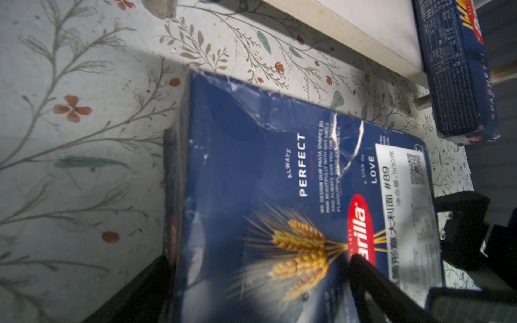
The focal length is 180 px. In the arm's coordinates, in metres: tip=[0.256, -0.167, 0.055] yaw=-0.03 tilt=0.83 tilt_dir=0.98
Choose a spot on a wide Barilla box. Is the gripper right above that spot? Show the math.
Wide Barilla box: at (302, 186)
Spot straight below the gripper: (257, 266)
Offset right in the image ≈ 0.015 m
Offset up in the image ≈ 0.037 m
Image right, in the arm's axes = (cos(yaw), sin(yaw)) = (cos(-0.03), sin(-0.03)) = (1.000, -0.030)
Image up, in the arm's axes = (-sin(yaw), cos(yaw)) = (0.030, 1.000)
Move = offset right × image right + offset up × image up = 0.015 × (1.000, -0.030) + 0.037 × (0.030, 1.000) = (0.016, 0.037) m
New position = tip + move = (0.256, -0.167) + (0.016, 0.037) = (0.272, -0.130) m
Length of the move = √(0.016² + 0.037²) = 0.040 m
Lined up (within 0.02 m)? 0.040 ≥ 0.02, so no
